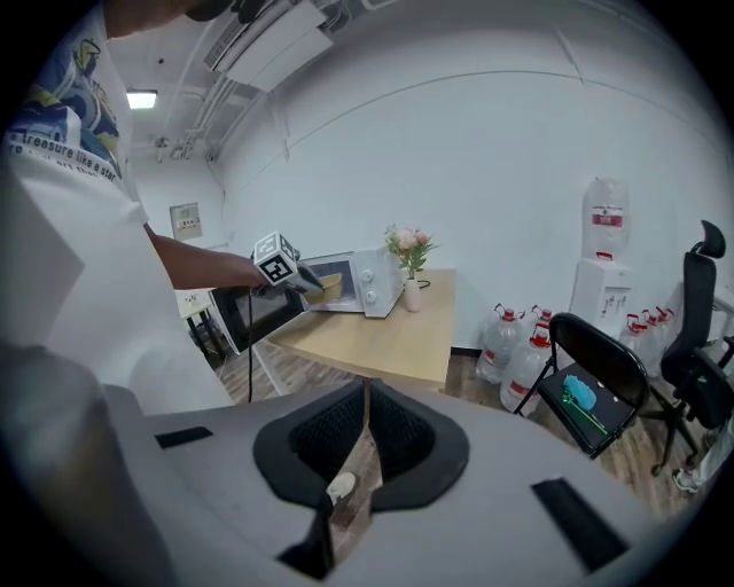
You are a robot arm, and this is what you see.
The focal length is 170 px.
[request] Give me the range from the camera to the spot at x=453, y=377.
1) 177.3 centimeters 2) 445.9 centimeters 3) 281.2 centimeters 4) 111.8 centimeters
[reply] 4
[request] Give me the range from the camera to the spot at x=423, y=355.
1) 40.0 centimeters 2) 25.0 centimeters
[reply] 1
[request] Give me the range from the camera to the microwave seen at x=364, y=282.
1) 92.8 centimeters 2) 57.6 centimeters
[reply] 2
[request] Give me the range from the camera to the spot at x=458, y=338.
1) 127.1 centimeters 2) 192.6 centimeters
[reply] 1
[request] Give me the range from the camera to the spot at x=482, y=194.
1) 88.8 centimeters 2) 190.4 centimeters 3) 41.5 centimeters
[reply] 1
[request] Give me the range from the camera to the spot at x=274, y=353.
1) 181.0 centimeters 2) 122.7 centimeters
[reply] 1
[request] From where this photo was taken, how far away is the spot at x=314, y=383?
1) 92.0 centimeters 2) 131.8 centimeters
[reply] 2
